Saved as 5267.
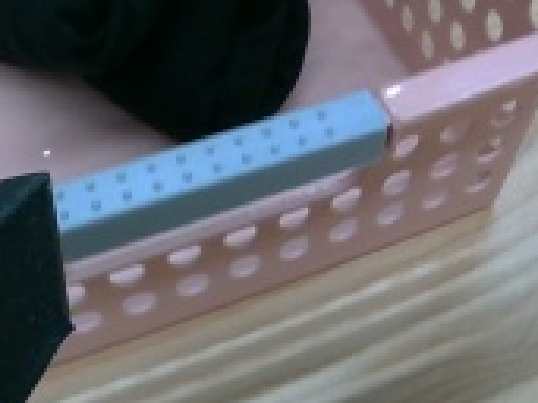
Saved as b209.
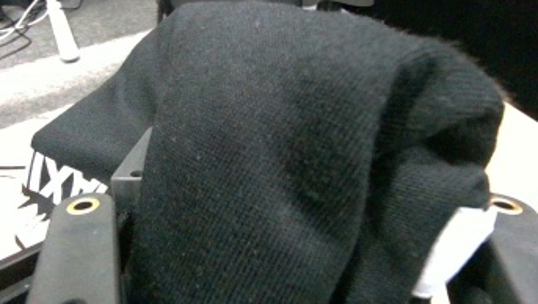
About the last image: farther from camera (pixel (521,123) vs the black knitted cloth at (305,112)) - Pixel (521,123).
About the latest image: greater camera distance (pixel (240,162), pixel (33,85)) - Pixel (33,85).
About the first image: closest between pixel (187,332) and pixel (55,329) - Pixel (55,329).
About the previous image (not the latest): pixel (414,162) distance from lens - 18 centimeters.
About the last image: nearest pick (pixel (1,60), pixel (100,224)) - Pixel (100,224).
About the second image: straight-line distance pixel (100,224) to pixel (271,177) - 4 centimeters.
